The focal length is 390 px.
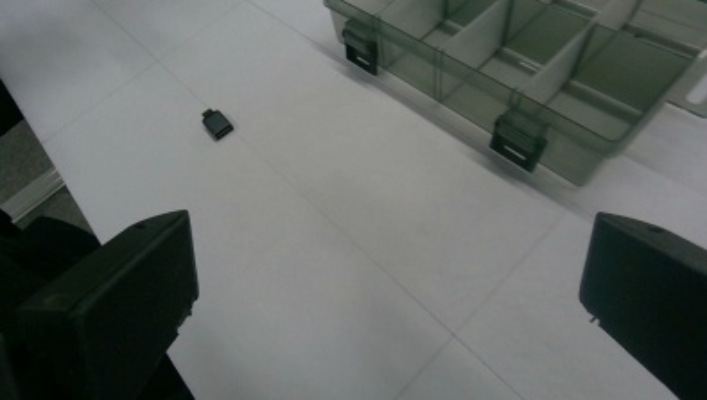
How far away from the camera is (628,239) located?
0.258 ft

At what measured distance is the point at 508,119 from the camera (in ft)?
0.631

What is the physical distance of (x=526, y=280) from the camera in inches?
7.32

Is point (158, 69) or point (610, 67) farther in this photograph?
point (158, 69)

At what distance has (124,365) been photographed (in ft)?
0.205

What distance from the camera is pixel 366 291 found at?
0.197m

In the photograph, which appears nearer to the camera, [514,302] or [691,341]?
[691,341]

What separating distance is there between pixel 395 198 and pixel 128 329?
16.9cm

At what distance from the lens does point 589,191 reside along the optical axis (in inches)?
7.95

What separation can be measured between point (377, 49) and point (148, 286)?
21.5 cm

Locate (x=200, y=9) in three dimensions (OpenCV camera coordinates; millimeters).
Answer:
(-135, -167, 340)

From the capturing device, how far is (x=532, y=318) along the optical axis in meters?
0.178

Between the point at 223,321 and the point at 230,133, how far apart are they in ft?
0.416

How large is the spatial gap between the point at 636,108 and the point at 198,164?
0.867ft

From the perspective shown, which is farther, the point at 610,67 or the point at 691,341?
the point at 610,67

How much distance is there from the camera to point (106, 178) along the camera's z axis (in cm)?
26.4

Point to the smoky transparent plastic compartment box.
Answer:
[546,61]

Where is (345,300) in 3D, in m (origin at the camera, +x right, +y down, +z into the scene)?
(-0.004, 0.051, 0.197)
